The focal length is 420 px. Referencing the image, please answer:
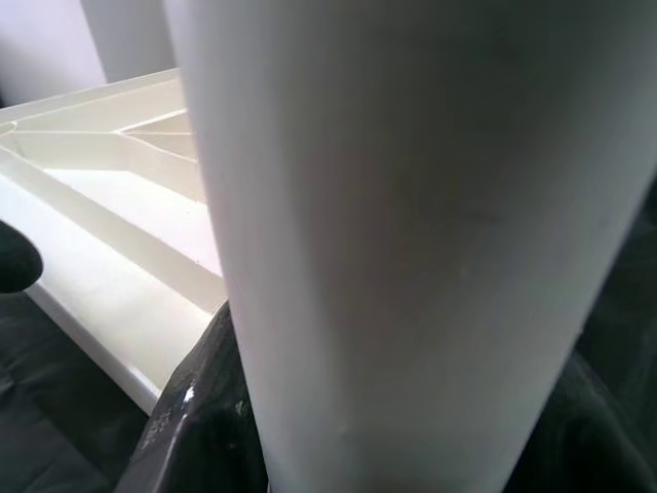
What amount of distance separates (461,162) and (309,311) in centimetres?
2.8

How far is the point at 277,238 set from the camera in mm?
56

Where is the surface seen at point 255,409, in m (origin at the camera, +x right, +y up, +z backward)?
(-0.011, -0.025, -0.062)

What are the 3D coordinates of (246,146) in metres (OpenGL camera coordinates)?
(-0.010, 0.012, -0.053)

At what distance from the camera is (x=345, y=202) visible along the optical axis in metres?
0.052

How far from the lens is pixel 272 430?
2.40 inches

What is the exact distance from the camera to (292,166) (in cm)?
5.2

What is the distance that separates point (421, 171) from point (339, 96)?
1.3 cm

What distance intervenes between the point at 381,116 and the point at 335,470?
4.9cm

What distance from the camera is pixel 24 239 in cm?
12.5

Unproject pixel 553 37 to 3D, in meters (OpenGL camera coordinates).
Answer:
(0.023, 0.021, -0.043)

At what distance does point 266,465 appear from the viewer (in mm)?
63

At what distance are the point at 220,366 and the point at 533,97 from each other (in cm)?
5.4

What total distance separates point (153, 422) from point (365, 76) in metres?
0.054

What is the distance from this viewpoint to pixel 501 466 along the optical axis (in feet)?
0.198

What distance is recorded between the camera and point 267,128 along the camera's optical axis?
5.1cm

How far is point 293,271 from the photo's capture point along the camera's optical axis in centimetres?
5.7

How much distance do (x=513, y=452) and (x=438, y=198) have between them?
0.040 meters
